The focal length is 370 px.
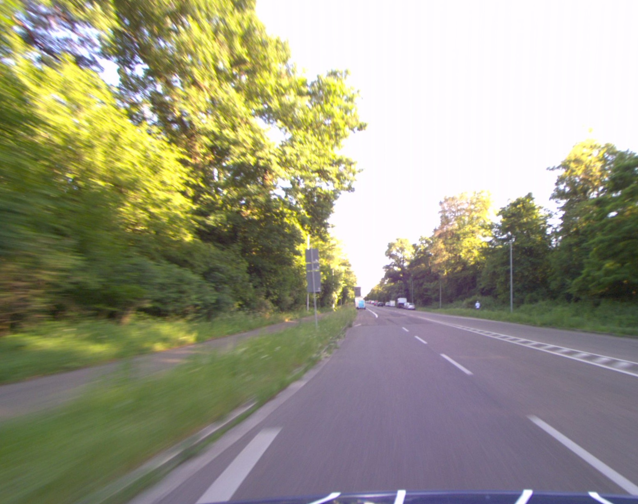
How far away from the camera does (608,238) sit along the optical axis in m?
21.9

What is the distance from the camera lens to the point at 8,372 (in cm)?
764

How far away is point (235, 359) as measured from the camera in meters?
8.31

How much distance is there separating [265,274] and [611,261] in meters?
24.7

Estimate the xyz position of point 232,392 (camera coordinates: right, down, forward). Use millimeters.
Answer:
(-1276, 2173, 5921)

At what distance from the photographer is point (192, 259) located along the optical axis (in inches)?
780

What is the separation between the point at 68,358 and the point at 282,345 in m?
4.33

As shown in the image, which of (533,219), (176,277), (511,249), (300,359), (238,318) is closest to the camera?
(300,359)

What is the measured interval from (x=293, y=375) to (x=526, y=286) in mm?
49317

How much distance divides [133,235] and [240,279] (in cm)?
500

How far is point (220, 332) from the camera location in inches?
661

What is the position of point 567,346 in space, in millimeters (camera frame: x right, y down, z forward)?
(8271, 3070, 10732)

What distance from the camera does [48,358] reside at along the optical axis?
30.1 ft

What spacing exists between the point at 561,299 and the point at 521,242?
40.2 ft

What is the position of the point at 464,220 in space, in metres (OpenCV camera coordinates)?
(25.54, -5.68, 62.43)

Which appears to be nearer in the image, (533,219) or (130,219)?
(130,219)

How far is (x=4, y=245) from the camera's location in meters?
8.15

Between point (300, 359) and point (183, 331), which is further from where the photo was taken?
point (183, 331)

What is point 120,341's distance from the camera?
11854 millimetres

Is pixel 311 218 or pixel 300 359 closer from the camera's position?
pixel 300 359

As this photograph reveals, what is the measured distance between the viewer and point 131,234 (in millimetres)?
21215

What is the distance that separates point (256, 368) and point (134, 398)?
2726 millimetres

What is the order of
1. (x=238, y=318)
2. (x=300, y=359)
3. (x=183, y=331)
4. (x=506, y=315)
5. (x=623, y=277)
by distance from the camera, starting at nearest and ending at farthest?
(x=300, y=359), (x=183, y=331), (x=238, y=318), (x=623, y=277), (x=506, y=315)
